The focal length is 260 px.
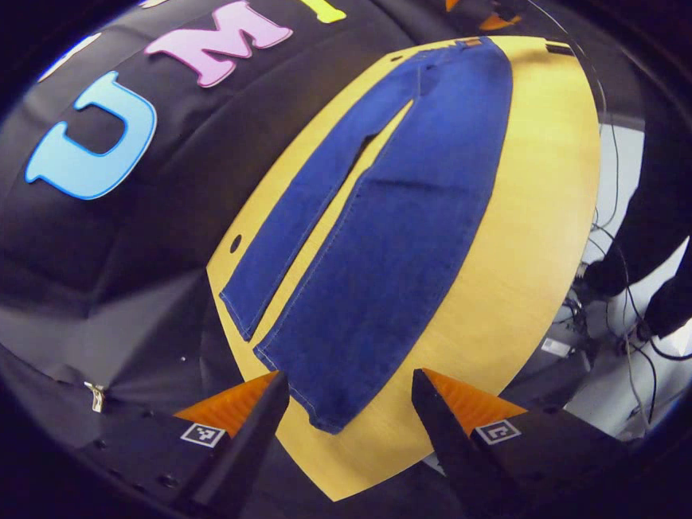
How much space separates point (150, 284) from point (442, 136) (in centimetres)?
67.3

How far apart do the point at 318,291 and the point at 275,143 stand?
512 mm

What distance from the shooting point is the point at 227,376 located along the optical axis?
45.9 cm

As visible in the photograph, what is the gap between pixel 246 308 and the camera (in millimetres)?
389

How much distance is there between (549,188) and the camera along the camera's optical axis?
0.17 m

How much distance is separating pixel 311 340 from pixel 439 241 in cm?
18.7

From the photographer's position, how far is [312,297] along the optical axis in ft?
1.01

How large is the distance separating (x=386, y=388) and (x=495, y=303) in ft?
0.42

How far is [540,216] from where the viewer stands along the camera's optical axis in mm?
174

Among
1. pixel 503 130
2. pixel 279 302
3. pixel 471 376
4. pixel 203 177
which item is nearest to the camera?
pixel 471 376

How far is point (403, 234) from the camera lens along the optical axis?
0.27m

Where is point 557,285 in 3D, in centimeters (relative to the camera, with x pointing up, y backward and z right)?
(-2.2, -14.6, 16.3)

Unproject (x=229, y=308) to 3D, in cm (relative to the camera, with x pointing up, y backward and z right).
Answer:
(-10.2, -42.8, -21.5)

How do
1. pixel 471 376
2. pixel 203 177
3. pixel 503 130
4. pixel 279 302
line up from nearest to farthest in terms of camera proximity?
pixel 471 376 < pixel 503 130 < pixel 279 302 < pixel 203 177

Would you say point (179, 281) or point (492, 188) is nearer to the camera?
point (492, 188)

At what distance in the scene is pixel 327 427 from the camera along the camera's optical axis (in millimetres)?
210

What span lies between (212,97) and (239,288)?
20.00 inches

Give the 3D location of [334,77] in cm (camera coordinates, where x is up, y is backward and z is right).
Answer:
(59.2, -55.2, -3.5)

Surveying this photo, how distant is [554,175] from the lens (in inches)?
6.76

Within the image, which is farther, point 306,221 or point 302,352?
point 306,221

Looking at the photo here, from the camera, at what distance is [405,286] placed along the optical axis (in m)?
0.24

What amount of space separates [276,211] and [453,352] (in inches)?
16.03
